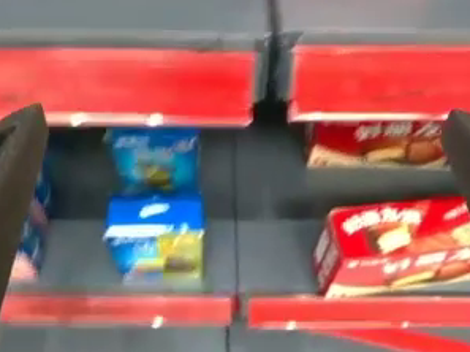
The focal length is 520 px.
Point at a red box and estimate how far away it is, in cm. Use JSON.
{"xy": [397, 244], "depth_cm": 55.4}
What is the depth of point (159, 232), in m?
0.54
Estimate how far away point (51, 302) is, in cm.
64.8
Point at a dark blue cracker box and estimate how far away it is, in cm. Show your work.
Location: (155, 221)
Endpoints: (103, 237), (201, 237)
Apparent span = 201 - 103 = 98 px
True span: about 10.3 cm
Distance = focal length * true span / apparent span = 520 * 10.3 / 98 = 54.7 cm
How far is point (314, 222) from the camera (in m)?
0.69
